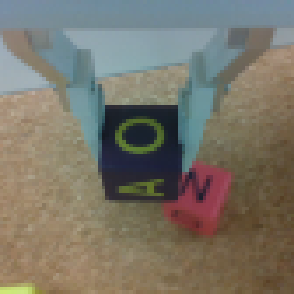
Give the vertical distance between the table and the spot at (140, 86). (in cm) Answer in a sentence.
Relative to the table, the height of the spot at (140, 86) is 0.0 centimetres.
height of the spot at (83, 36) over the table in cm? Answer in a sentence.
The spot at (83, 36) is 1.7 centimetres above the table.
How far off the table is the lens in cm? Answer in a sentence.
The lens's height over the table is 24.6 centimetres.
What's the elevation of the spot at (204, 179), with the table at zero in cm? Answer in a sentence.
Relative to the table, the height of the spot at (204, 179) is 3.6 centimetres.
